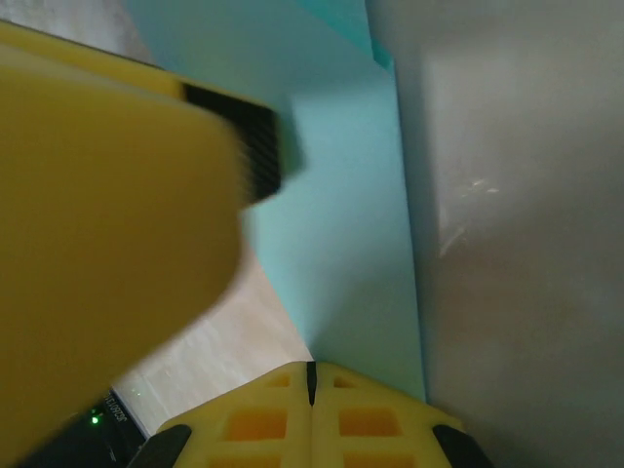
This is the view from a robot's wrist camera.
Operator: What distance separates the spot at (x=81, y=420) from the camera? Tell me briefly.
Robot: Depth: 29.0 centimeters.
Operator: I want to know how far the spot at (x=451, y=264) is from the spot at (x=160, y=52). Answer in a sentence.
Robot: I get 9.4 centimeters.
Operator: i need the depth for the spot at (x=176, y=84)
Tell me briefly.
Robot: Around 6.0 centimeters.
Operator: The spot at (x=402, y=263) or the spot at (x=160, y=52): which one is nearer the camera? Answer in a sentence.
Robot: I'd say the spot at (x=402, y=263).
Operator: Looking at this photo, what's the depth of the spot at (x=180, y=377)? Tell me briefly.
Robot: Maybe 17.5 centimeters.
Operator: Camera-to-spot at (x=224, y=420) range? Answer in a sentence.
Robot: I'd say 6.5 centimeters.
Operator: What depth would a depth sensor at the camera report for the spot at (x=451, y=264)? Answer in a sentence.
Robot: I'd estimate 6.2 centimeters.
